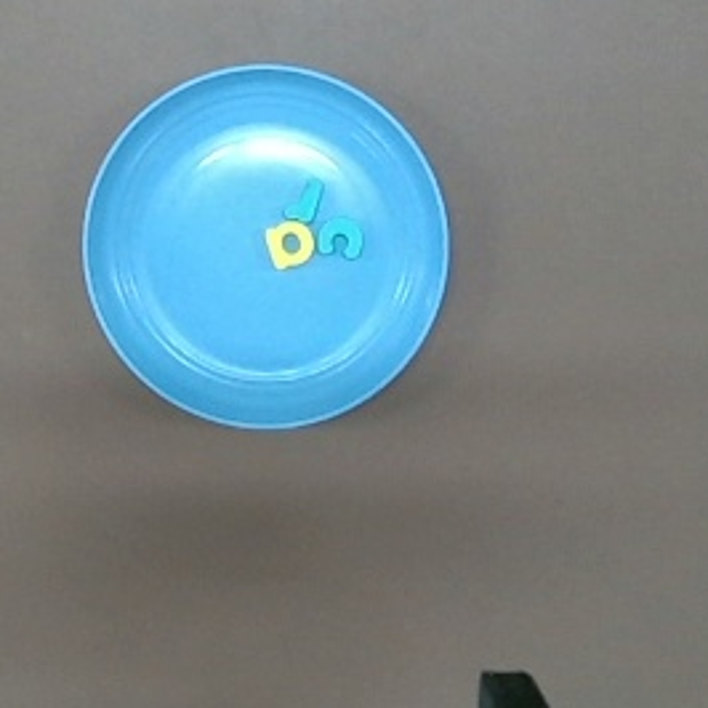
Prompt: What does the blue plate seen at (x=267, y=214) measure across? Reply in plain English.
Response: That'd be about 7.7 inches.

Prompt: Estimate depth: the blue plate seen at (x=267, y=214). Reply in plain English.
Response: Estimated at 22.4 inches.

